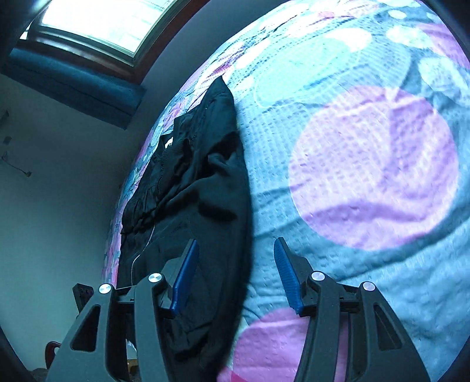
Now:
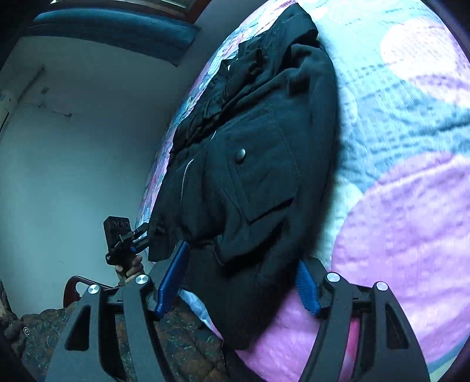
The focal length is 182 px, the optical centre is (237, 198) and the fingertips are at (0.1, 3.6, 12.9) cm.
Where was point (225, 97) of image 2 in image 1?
[158, 195]
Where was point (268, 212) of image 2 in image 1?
[197, 327]
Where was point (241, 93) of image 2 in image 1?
[169, 194]
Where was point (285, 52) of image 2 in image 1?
[202, 157]
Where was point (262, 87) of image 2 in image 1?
[184, 191]
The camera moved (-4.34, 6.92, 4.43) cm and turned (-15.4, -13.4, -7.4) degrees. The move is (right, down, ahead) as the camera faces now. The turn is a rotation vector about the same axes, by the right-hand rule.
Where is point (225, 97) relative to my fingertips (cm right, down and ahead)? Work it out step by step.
Same point in image 1: (158, 195)
Lens distortion: too large to triangulate
Depth ≈ 28.5 cm
Right of the camera ≈ -2.2 cm
Down from the camera ≈ -17.8 cm
Offset = (right, down, depth) − fingertips = (-2.2, -17.8, 28.5) − (0.1, 3.6, 12.9) = (-2.3, -21.4, 15.6) cm
Is that point where the fingertips would close? no
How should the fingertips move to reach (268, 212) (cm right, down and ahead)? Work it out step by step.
Same point in image 1: (197, 327)
Lens distortion: too large to triangulate
Depth ≈ 12.4 cm
Right of the camera = (x − centre x) × depth ÷ focal length = (268 − 237) × 12.4 ÷ 182 = 2.1 cm
Down from the camera = (y − centre y) × depth ÷ focal length = (212 − 198) × 12.4 ÷ 182 = 1.0 cm
Offset = (right, down, depth) − fingertips = (2.1, 1.0, 12.4) − (0.1, 3.6, 12.9) = (2.0, -2.6, -0.5) cm
Is that point where the fingertips would close? no
